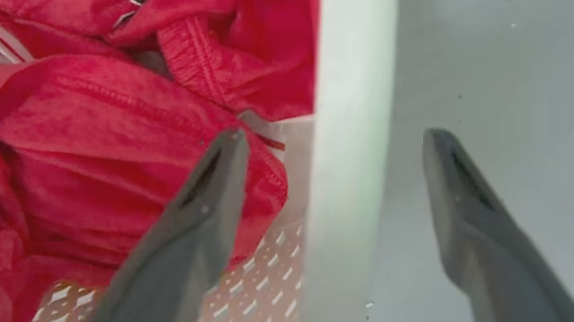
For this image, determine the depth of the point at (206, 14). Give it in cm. 21.2
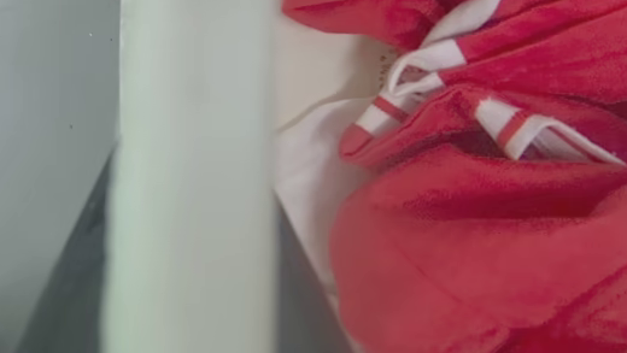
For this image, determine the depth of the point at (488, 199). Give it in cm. 22.0
